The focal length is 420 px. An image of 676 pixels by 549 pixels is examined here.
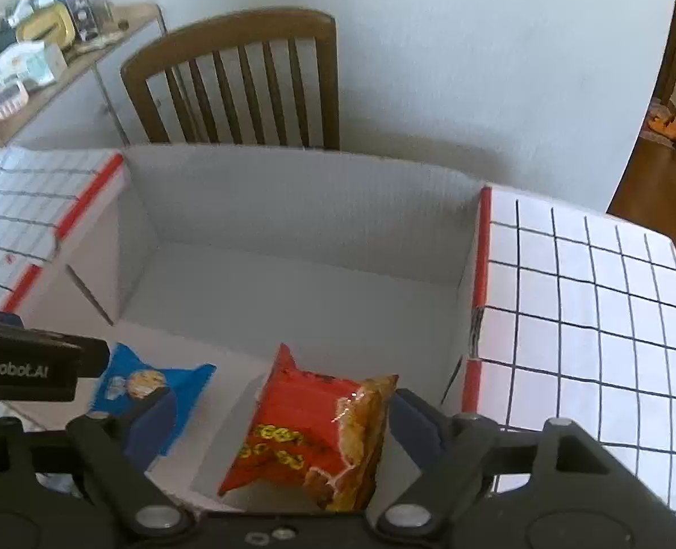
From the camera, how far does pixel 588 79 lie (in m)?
0.828

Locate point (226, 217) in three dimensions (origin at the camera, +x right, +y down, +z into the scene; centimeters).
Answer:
(-9.0, -4.7, 33.3)

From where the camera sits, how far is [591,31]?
728mm

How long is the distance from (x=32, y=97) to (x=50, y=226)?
0.443 metres

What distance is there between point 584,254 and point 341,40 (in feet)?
2.692

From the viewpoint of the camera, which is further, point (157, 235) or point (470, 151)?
point (470, 151)

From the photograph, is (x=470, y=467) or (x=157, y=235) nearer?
(x=470, y=467)

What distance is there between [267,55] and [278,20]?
9.7 cm

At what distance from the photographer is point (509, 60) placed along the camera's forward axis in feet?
2.828

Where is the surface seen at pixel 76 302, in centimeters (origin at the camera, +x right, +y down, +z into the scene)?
(-19.3, 1.9, 27.1)

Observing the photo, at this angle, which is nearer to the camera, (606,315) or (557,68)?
(606,315)

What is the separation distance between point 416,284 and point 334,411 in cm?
15.0

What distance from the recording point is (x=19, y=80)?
1.905 ft

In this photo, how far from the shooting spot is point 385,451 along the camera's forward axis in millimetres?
258

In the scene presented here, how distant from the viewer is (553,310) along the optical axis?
1.027 ft

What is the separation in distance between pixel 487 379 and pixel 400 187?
14.6cm

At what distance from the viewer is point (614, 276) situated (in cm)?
33.1

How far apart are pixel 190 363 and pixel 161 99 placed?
72.7cm

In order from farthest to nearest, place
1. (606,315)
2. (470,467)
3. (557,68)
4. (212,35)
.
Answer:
(557,68)
(212,35)
(606,315)
(470,467)

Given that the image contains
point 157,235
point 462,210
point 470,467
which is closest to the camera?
point 470,467

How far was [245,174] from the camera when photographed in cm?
29.5

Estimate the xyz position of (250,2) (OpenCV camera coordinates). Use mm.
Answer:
(-191, -668, 864)

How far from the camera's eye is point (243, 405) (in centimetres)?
27.7
